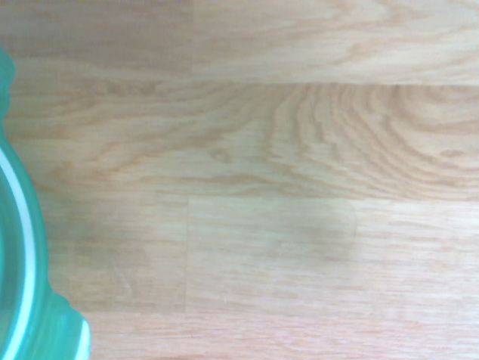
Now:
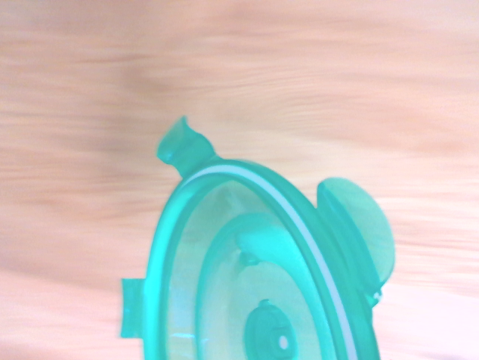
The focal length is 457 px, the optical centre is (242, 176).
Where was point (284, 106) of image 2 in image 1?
out of view
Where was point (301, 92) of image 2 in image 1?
out of view
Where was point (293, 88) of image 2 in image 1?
out of view
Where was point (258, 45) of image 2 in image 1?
out of view
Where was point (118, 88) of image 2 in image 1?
out of view
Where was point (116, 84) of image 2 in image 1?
out of view
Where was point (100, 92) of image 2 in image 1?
out of view
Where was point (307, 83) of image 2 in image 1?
out of view
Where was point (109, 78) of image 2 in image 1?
out of view
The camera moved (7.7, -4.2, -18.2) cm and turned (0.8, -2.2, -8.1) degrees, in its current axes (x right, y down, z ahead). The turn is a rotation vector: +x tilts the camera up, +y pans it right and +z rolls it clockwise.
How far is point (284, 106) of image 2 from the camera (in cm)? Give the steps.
Same point in image 1: out of view, so can't triangulate
Depth ≈ 29.6 cm
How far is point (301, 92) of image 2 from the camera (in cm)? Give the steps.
Same point in image 1: out of view, so can't triangulate
Depth ≈ 29.3 cm
